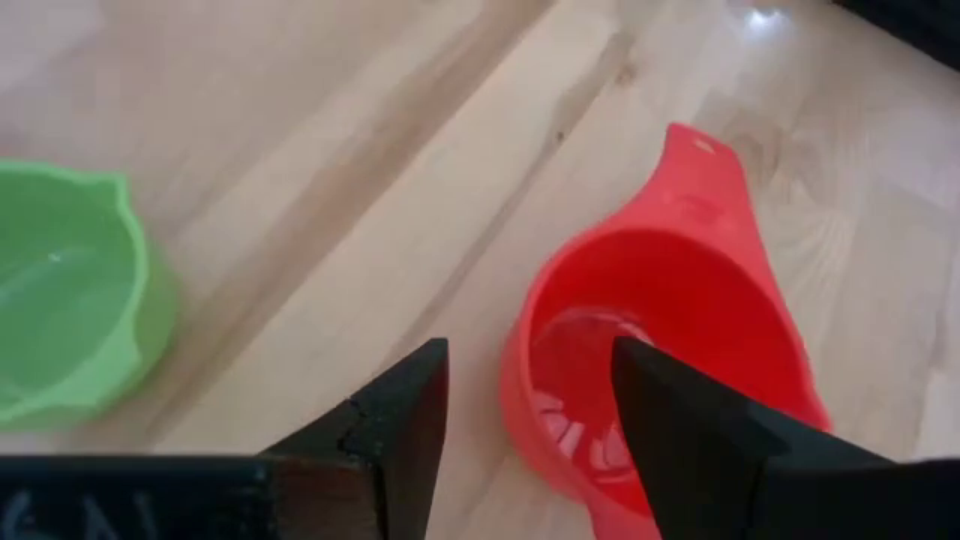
which way to nudge the arm for the green cup located at (87, 291), left or right
Use a full sentence.

Compared with the jaws, the green cup located at (87, 291) is off to the left.

How far does the hand have to reach forward to get level with the green cup located at (87, 291)? Use a full sentence.

The forward offset of the green cup located at (87, 291) from the gripper's fingertips along the gripper's axis is 5.1 centimetres.

The red cup located at (662, 278) sideways from the fingers: how far? Use a full sentence.

The left/right gap between the gripper fingers and the red cup located at (662, 278) measures 5.0 centimetres to the right.

Moving forward 9 centimetres along where it's aimed, does the hand stay short of the red cup located at (662, 278)?

nope

